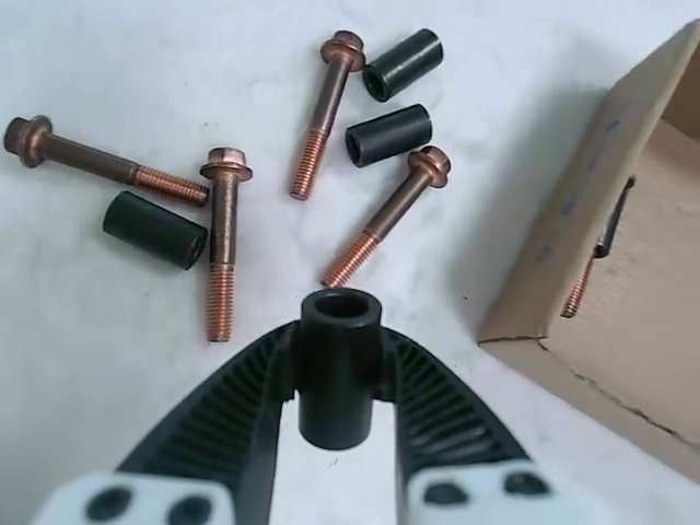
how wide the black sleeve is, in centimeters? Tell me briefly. I'd put it at 2.2 cm.
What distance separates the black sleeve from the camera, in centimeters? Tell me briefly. Estimated at 12.2 cm.
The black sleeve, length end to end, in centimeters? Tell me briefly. That's around 4.2 cm.
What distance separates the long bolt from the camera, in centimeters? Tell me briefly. 19.2 cm, roughly.
